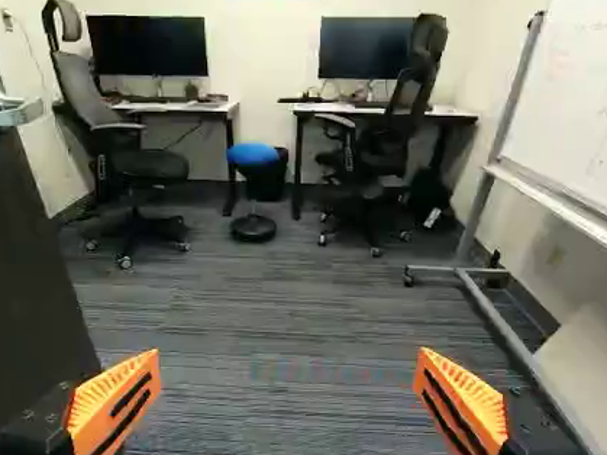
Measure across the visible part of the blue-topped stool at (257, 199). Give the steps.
Real size ≈ 60.3 cm
Edges: (257, 144), (257, 241)
Size in the image = 241 - 144 = 97 px
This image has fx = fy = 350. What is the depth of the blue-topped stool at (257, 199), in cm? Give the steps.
Distance from the camera = focal length × real size / size in the image = 350 × 60.3 / 97 = 217.6 cm
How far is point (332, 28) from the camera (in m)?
2.353
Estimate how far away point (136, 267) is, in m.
2.070
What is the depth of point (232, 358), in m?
1.474
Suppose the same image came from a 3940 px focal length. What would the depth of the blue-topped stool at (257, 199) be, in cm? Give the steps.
Distance from the camera = focal length × real size / size in the image = 3940 × 60.3 / 97 = 2449.3 cm
